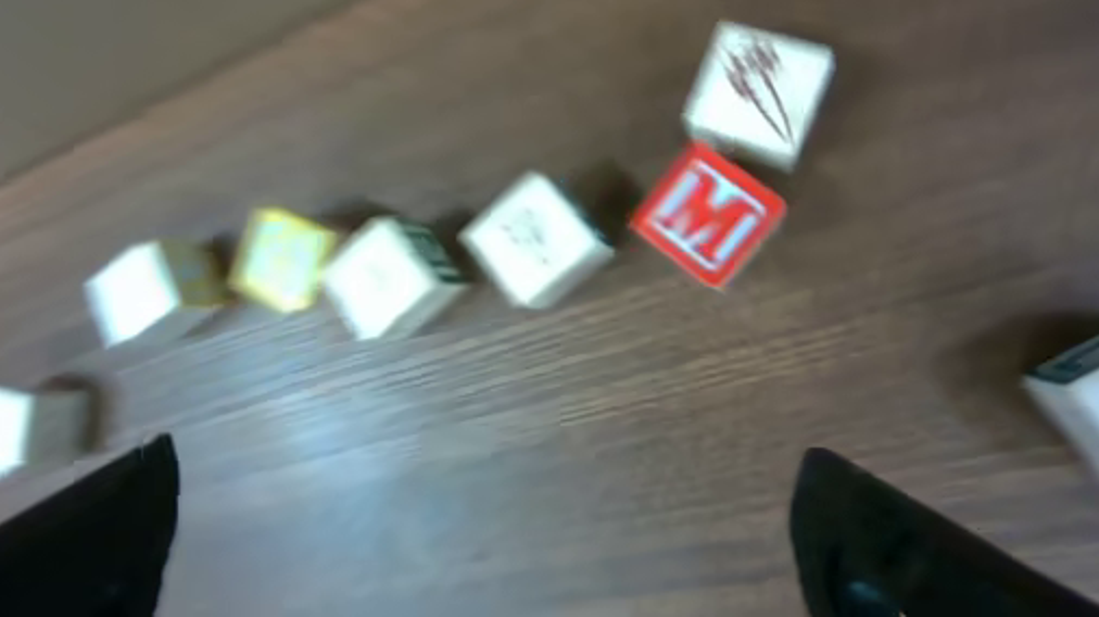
<question>If I tell someone standing where the camera is to look right of the cat cube near (392, 279) to find the pale cube near (24, 429), is that correct advice?</question>
<answer>no</answer>
<question>If the items were numbered upward starting from the bottom of the picture, which of the pale cube near (24, 429) or the cat cube near (392, 279) gets the smaller number?</question>
<answer>the pale cube</answer>
<question>If a divider were set up midway between the cat cube near (392, 279) and the pale cube near (24, 429), which compartment would the cat cube near (392, 279) end up in, from the camera's view: right or left?</question>
<answer>right</answer>
<question>If the image is revealed gradually from the bottom up, which of the pale cube near (24, 429) or the cat cube near (392, 279) appears first?</question>
<answer>the pale cube</answer>
